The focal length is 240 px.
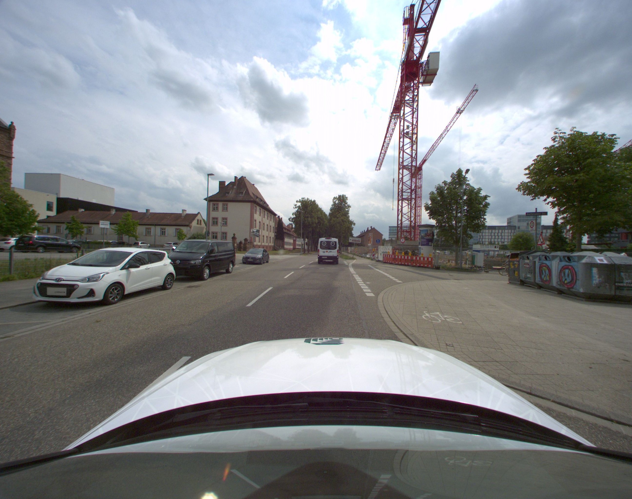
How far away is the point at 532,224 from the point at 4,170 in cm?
2435

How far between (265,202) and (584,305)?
69.9 m

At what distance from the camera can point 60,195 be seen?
72.6 m

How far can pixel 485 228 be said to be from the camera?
2159cm

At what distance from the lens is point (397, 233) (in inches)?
1352

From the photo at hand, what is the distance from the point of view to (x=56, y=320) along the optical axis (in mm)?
4945

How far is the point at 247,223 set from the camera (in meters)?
54.1

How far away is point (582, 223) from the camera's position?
11396 millimetres

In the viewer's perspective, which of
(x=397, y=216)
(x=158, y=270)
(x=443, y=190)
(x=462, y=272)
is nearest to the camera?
(x=158, y=270)

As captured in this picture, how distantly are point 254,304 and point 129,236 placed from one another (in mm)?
59345

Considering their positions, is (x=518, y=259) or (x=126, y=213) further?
(x=126, y=213)

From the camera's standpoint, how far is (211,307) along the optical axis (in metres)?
6.07

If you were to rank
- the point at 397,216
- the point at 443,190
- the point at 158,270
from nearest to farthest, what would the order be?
the point at 158,270
the point at 443,190
the point at 397,216

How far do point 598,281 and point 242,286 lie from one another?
39.8 ft

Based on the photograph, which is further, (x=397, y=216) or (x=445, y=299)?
(x=397, y=216)

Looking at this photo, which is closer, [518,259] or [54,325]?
[54,325]

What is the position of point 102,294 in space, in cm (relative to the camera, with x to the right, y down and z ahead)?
(-561, 117, 609)

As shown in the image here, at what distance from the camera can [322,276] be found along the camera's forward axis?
1245 centimetres

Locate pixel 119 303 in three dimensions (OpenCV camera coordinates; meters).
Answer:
(-5.47, 1.50, 6.43)

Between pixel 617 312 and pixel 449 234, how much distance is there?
1867cm

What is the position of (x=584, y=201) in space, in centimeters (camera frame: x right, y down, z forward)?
(1314, -229, 1178)

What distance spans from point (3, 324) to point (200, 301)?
11.3ft

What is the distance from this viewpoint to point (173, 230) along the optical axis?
5469 centimetres
